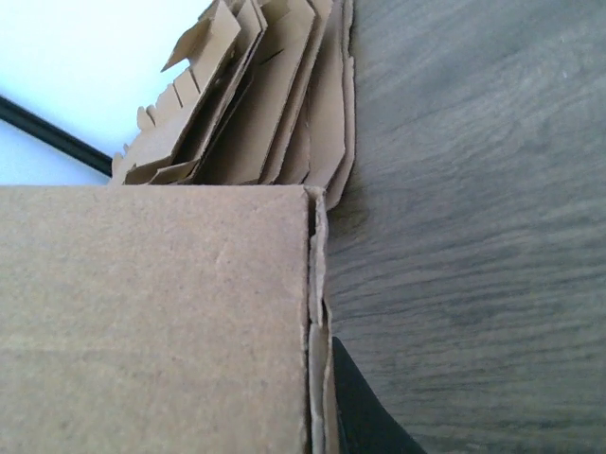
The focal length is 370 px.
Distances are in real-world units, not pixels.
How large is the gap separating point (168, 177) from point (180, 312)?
0.272 metres

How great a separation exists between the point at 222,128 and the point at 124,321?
0.339m

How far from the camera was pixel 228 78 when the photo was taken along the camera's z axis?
0.372 m

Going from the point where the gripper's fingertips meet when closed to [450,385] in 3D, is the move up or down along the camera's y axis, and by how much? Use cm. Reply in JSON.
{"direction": "down", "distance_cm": 4.0}

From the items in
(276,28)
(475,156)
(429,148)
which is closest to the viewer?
(475,156)

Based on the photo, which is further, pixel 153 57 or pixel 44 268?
pixel 153 57

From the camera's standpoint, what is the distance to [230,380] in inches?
1.95

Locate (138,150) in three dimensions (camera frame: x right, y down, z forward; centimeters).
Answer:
(-24.7, -11.6, 55.8)

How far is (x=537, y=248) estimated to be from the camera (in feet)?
0.565

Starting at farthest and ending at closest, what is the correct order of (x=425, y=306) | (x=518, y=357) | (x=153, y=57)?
(x=153, y=57) → (x=425, y=306) → (x=518, y=357)

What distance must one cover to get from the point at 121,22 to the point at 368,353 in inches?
22.42

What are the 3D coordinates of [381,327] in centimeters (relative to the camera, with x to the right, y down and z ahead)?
(4.5, 5.7, 21.0)

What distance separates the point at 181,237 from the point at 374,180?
0.713 feet

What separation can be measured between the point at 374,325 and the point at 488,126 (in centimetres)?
13.7

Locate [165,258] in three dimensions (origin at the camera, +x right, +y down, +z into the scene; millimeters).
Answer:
(-23, 5, 63)

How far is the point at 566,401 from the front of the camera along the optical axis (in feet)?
0.461

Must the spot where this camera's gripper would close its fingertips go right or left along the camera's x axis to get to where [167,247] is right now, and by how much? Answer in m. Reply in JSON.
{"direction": "left", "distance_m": 0.025}

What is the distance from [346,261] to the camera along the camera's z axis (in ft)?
0.822

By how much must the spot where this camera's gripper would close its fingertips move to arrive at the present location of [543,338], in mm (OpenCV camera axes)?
(101, 13, 59)

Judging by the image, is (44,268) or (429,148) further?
(429,148)

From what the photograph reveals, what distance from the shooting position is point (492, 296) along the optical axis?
0.578 ft

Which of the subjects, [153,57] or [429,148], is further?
[153,57]

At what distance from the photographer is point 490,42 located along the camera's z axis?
0.250 meters

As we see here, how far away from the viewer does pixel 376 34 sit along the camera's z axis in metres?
0.355

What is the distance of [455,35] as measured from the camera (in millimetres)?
277

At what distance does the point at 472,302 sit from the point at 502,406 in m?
0.047

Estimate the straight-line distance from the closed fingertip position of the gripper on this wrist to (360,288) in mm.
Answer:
142
